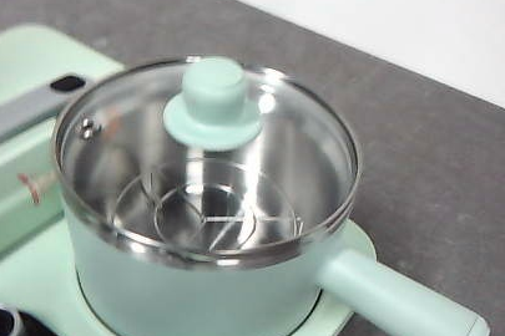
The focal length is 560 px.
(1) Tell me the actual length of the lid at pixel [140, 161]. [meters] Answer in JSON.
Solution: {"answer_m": 0.151}
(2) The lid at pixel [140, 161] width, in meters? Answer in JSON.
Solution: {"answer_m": 0.096}
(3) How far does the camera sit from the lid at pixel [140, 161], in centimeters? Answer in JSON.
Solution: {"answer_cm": 31.9}
